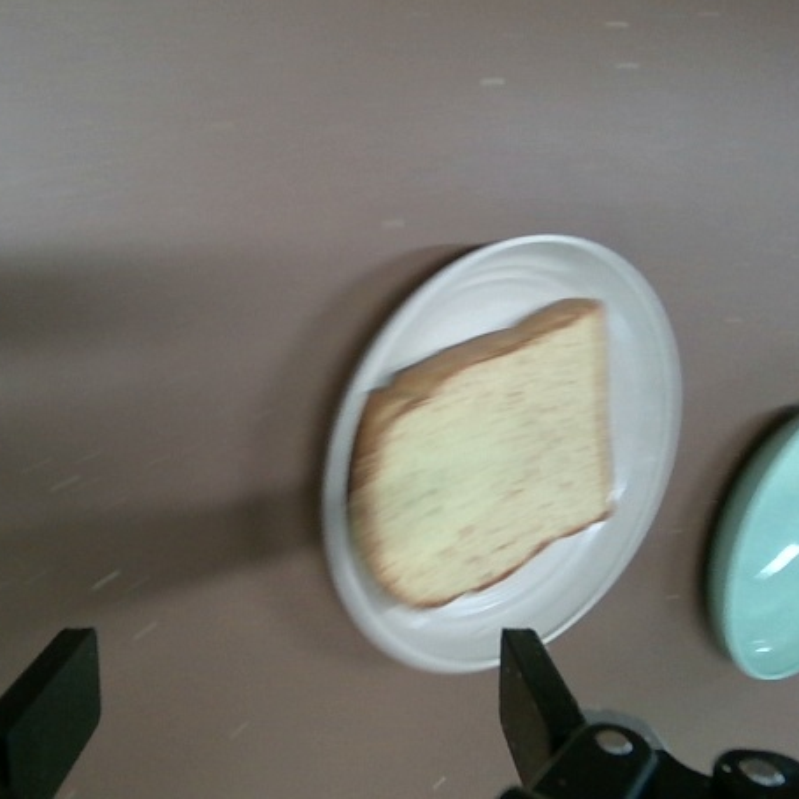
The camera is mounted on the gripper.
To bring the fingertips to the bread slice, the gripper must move 71mm right, 15mm up and 139mm forward.
